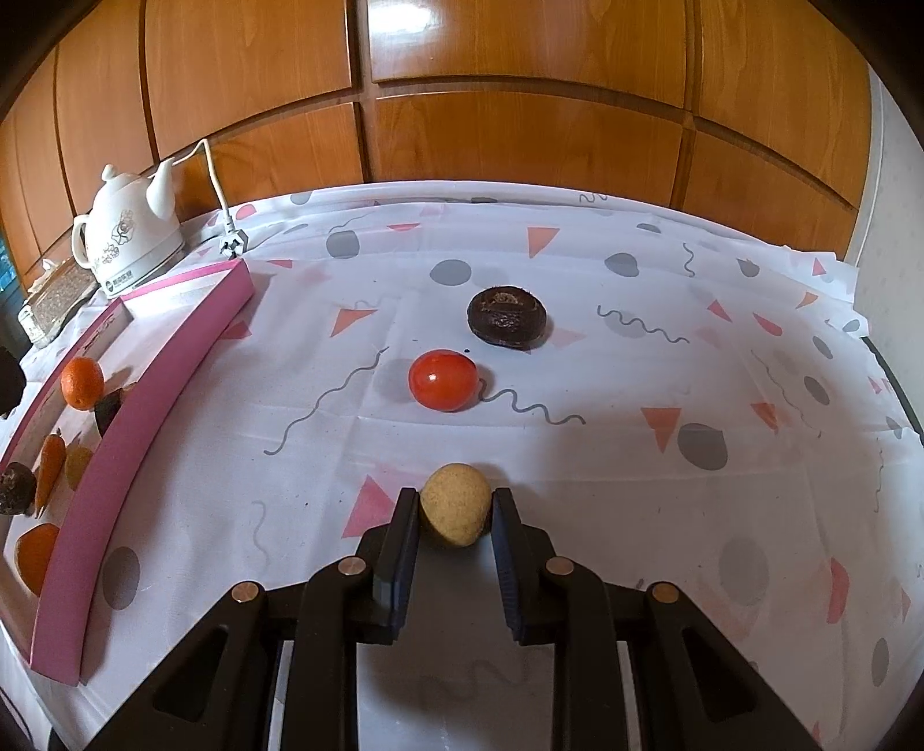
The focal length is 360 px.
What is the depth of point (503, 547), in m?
0.09
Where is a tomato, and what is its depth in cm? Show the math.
Location: (443, 382)
Endpoints: (408, 380), (480, 380)
Span in pixels = 480 - 408 = 72 px
Real span ≈ 3.1 cm
Distance from the camera = focal length · real span / span in pixels = 360 · 3.1 / 72 = 15.5 cm
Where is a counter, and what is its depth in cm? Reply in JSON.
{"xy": [636, 520], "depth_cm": 11.8}
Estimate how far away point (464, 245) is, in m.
0.26
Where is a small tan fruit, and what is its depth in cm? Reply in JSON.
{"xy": [455, 504], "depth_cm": 10.8}
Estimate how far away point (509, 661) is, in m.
0.09
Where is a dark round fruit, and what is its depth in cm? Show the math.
Location: (507, 318)
Endpoints: (467, 308), (546, 324)
Span in pixels = √((546 - 467)² + (324 - 308)²) = 81 px
Real span ≈ 4.4 cm
Distance from the camera = focal length · real span / span in pixels = 360 · 4.4 / 81 = 19.6 cm
